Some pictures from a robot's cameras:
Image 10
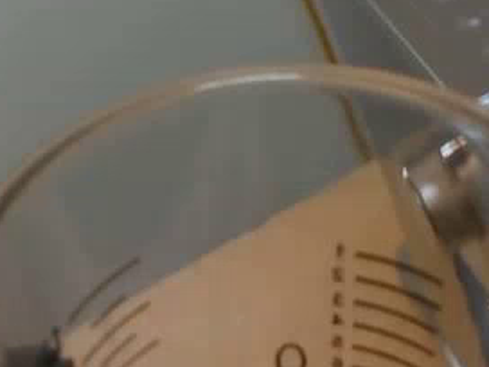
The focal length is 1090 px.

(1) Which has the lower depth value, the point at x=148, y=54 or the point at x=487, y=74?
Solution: Of the point at x=148, y=54 and the point at x=487, y=74, the lower depth value goes to the point at x=487, y=74.
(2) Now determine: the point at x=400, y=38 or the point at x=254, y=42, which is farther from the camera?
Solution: Measured from the camera, the farther of the point at x=400, y=38 and the point at x=254, y=42 is the point at x=254, y=42.
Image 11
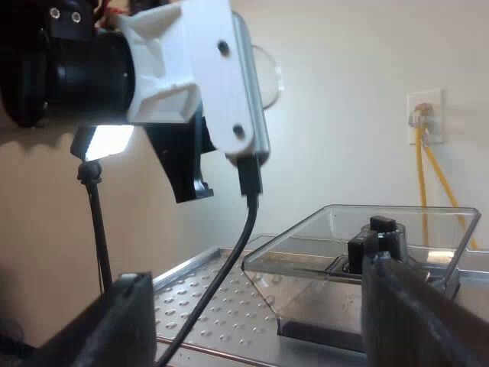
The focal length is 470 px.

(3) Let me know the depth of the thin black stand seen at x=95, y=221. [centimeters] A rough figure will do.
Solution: Judging by eye, the thin black stand seen at x=95, y=221 is 120 cm from the camera.
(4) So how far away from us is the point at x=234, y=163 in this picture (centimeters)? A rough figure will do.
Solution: The distance between the lens and the point at x=234, y=163 is 25 cm.
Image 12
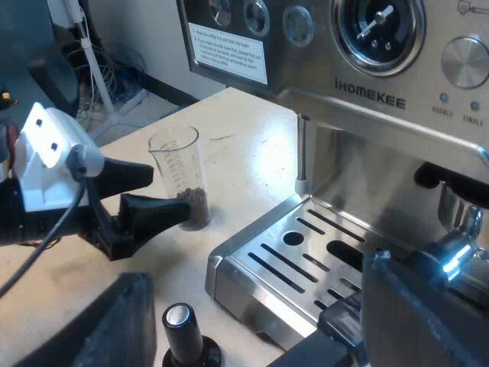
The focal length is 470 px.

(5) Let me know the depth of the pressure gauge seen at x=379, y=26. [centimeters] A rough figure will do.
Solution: The camera sees the pressure gauge seen at x=379, y=26 at a depth of 20 cm.
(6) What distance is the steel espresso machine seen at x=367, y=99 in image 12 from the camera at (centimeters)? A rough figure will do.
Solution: Looking through the camera, the steel espresso machine seen at x=367, y=99 in image 12 is about 22 cm away.
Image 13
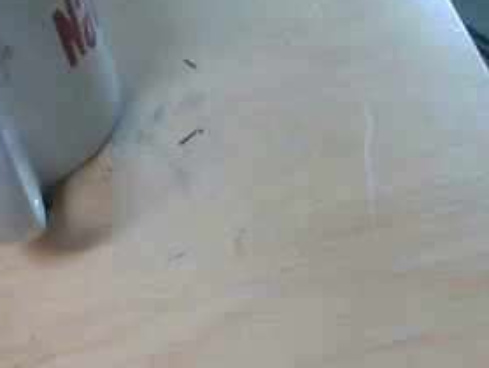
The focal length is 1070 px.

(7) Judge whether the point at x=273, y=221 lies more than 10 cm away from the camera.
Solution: Yes.
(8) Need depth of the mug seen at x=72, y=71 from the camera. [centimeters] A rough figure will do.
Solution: From the lens, the mug seen at x=72, y=71 is about 35 cm away.
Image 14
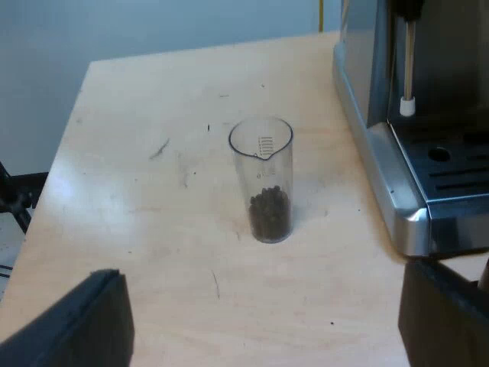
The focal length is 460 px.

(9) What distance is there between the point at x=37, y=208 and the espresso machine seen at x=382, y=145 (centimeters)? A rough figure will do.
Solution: The point at x=37, y=208 and the espresso machine seen at x=382, y=145 sit about 36 cm from each other.
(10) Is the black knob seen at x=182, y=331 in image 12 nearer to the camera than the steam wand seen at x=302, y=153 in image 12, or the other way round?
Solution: Weighing the steam wand seen at x=302, y=153 in image 12 against the black knob seen at x=182, y=331 in image 12 for camera distance, the nearer is the black knob.
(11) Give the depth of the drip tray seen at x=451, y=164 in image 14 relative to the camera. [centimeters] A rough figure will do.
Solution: Seen from the camera, the drip tray seen at x=451, y=164 in image 14 lies at a depth of 40 cm.
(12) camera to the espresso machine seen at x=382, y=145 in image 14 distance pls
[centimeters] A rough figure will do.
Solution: The espresso machine seen at x=382, y=145 in image 14 lies at roughly 43 cm from the camera.
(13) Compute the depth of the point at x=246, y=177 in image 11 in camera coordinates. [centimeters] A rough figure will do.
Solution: The camera is separated from the point at x=246, y=177 in image 11 by 25 cm.
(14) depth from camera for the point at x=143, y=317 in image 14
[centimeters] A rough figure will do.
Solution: The point at x=143, y=317 in image 14 has a depth from the camera of 39 cm.
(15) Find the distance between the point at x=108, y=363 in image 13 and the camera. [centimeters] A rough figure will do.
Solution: Relative to the camera, the point at x=108, y=363 in image 13 sits at a depth of 32 cm.
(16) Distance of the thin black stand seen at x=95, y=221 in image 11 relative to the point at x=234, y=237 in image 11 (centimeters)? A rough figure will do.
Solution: As the crow flies, the point at x=234, y=237 in image 11 to the thin black stand seen at x=95, y=221 in image 11 is 41 cm.
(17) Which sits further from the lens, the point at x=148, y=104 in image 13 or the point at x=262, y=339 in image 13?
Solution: Out of the point at x=262, y=339 in image 13 and the point at x=148, y=104 in image 13, the one further from the camera is the point at x=148, y=104 in image 13.
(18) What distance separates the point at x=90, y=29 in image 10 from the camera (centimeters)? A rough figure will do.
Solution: The point at x=90, y=29 in image 10 is at a depth of 114 cm.
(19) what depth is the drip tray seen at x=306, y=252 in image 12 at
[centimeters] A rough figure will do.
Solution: The distance from the camera to the drip tray seen at x=306, y=252 in image 12 comes out to 41 cm.
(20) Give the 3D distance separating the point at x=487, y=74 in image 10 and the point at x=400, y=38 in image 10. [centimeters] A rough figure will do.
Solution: Taking depth into account, the point at x=487, y=74 in image 10 and the point at x=400, y=38 in image 10 are 3 cm apart.
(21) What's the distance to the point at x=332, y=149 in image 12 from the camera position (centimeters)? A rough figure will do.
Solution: The point at x=332, y=149 in image 12 has a depth from the camera of 42 cm.
